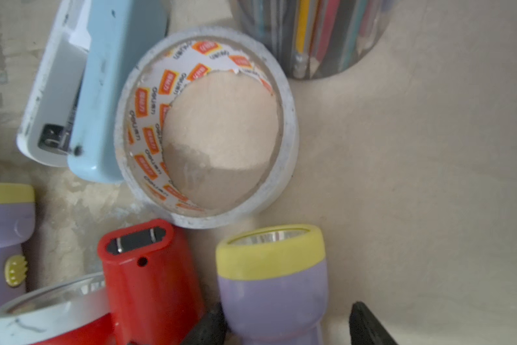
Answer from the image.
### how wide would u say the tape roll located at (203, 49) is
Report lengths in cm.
It's about 9.2 cm across.

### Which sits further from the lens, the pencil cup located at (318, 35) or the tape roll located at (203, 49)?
The tape roll sits farther back.

